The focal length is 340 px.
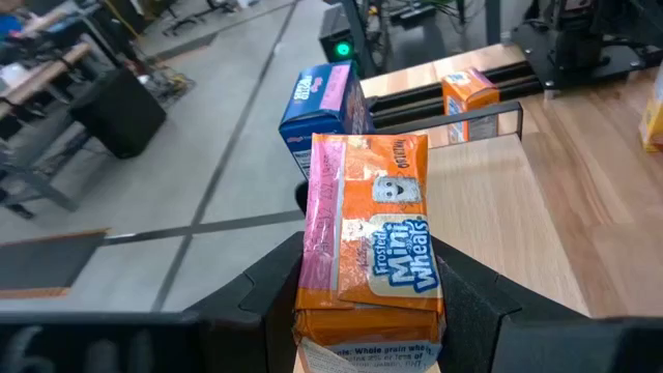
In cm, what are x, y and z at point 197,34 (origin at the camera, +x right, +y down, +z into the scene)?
(-206.1, -234.0, 504.2)

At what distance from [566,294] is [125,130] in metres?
3.316

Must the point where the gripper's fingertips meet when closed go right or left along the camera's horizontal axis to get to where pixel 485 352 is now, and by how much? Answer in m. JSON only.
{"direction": "right", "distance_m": 0.018}

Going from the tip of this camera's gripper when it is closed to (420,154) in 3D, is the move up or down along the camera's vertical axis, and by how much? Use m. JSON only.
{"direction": "up", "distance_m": 0.030}

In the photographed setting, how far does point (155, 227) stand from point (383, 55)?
1927mm

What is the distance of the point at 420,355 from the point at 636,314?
1.127ft

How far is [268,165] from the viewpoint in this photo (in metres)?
2.194

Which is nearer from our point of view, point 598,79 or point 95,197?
point 598,79

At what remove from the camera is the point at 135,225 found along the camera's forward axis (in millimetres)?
2251

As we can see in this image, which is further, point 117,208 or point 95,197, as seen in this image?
point 95,197

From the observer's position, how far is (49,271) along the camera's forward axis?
2.236 m

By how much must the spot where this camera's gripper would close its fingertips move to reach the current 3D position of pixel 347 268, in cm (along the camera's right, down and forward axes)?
(-0.7, 0.1, -2.5)

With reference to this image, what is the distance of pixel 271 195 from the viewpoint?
1980 millimetres

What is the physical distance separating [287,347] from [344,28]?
6.902ft

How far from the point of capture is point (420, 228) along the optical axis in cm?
9.1

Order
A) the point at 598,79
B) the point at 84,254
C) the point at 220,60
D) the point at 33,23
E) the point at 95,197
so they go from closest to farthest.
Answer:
1. the point at 598,79
2. the point at 84,254
3. the point at 95,197
4. the point at 33,23
5. the point at 220,60

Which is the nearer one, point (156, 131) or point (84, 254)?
point (84, 254)

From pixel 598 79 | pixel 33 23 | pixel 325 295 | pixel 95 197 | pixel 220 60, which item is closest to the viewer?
pixel 325 295

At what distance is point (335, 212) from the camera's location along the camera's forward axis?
0.313ft

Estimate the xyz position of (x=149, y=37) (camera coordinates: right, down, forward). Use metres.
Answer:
(-3.016, -2.486, 5.454)

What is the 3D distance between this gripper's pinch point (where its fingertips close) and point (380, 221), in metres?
0.020

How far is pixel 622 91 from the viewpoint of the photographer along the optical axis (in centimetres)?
47.8

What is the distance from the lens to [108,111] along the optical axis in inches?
106.90

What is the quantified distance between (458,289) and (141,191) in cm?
288.1

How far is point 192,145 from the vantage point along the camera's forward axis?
2.749m

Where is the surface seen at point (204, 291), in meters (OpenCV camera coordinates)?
(-0.637, 0.505, 1.651)

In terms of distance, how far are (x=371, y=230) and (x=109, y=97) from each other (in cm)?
332.7
